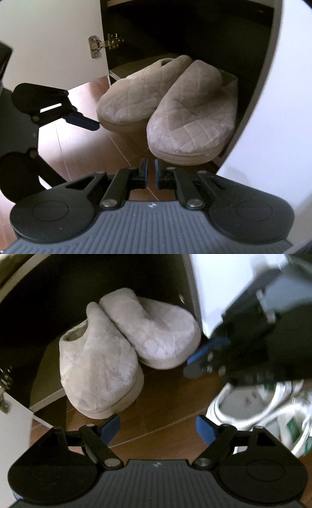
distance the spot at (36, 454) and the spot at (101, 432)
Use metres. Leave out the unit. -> 0.055
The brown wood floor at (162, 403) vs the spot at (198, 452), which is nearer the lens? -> spot at (198, 452)
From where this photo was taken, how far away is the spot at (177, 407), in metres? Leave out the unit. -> 0.323
